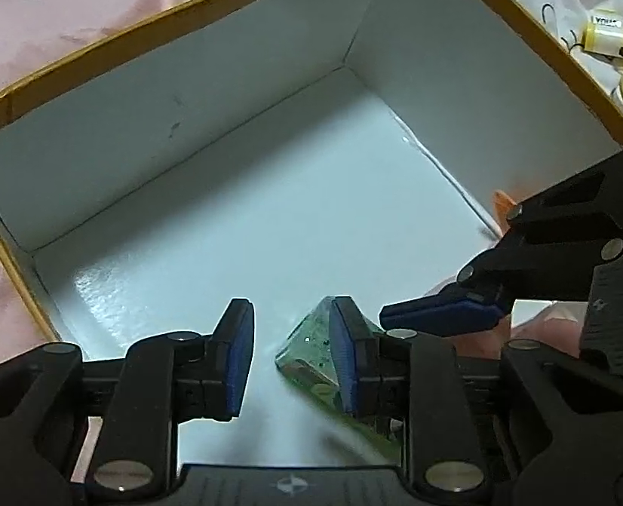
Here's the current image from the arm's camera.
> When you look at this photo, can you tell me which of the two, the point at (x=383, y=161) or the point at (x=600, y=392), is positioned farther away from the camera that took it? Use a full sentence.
Comparing how far the point at (x=383, y=161) and the point at (x=600, y=392) are from the camera, the farther is the point at (x=383, y=161).
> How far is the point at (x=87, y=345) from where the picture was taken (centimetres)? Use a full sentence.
The estimated depth of the point at (x=87, y=345) from the camera is 23.7 cm.
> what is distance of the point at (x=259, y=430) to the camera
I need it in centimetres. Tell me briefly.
The point at (x=259, y=430) sits 24.3 cm from the camera.
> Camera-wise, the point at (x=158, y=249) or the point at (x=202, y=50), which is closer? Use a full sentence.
Comparing the point at (x=158, y=249) and the point at (x=202, y=50), the smaller distance from the camera belongs to the point at (x=202, y=50).
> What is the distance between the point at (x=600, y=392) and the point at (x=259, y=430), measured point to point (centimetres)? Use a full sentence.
Between the point at (x=600, y=392) and the point at (x=259, y=430), the distance is 18.5 cm.
